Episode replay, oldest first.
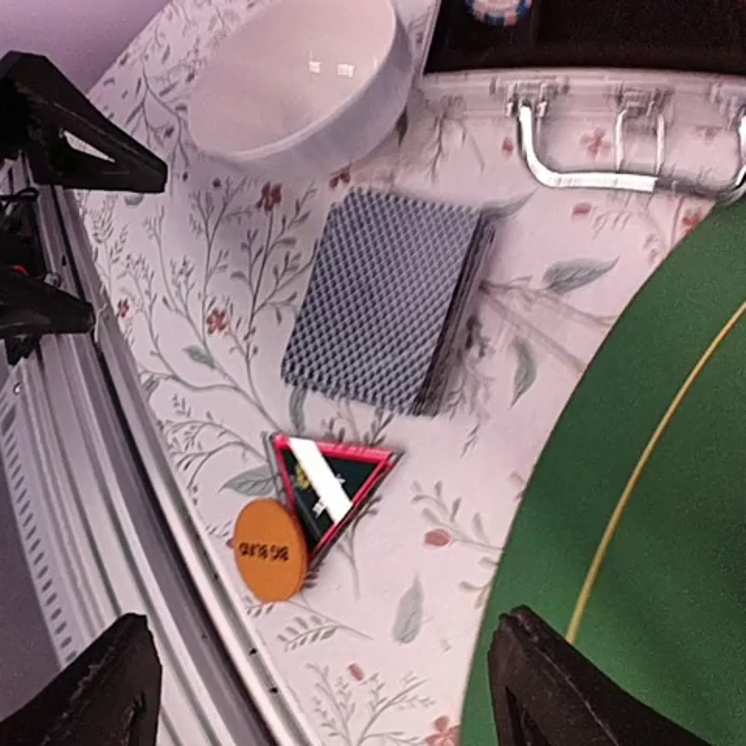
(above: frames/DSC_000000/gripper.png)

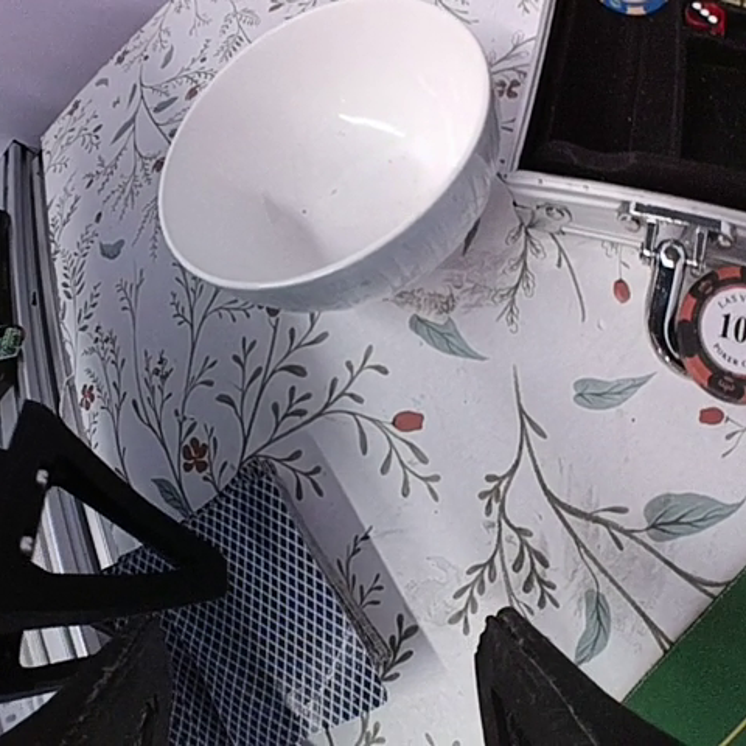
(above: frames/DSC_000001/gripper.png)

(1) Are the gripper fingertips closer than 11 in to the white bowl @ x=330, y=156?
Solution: Yes.
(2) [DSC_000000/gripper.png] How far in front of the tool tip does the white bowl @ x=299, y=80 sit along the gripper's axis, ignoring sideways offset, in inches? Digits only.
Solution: 10.0
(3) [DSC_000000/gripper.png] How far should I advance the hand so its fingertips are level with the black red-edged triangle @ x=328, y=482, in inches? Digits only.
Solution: 4.8
